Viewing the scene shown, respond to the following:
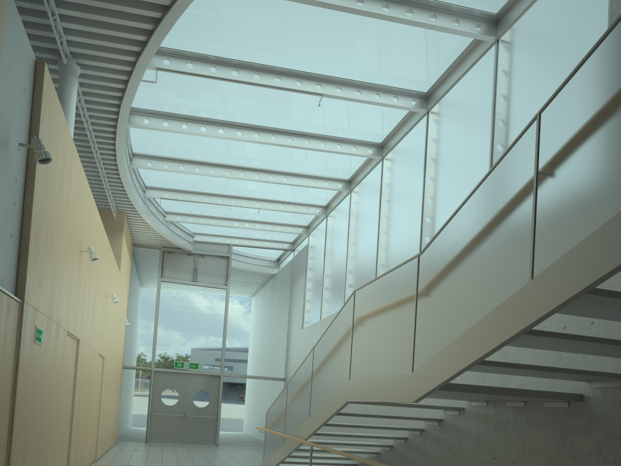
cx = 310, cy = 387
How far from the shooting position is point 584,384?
4502mm

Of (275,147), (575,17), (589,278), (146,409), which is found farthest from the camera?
(146,409)

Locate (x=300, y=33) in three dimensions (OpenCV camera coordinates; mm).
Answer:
(-125, -4415, 6435)

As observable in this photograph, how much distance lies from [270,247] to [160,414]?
602cm

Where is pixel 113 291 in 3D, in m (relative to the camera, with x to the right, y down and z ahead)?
(-4.13, -2.01, 10.80)

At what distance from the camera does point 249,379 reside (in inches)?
615

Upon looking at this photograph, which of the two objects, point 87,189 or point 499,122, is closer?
point 499,122

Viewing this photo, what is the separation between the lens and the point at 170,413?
49.2 feet

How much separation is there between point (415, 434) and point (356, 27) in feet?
17.4

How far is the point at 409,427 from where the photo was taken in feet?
24.5

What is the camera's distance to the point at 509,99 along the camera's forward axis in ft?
19.4

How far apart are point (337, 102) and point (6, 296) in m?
6.18

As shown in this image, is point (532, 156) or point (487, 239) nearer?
point (532, 156)

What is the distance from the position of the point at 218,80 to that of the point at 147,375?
9.31 m

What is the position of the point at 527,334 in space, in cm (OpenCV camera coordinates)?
(134, -33, 319)

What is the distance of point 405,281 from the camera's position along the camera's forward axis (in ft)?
14.9

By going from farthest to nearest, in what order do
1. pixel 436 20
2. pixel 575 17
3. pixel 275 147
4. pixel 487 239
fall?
pixel 275 147, pixel 436 20, pixel 575 17, pixel 487 239

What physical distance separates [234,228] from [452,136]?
870 cm

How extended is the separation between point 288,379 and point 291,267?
3.54m

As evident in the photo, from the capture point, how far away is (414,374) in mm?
4219

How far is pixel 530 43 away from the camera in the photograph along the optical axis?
18.4ft

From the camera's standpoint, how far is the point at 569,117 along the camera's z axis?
9.05ft

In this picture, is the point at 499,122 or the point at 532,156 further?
the point at 499,122
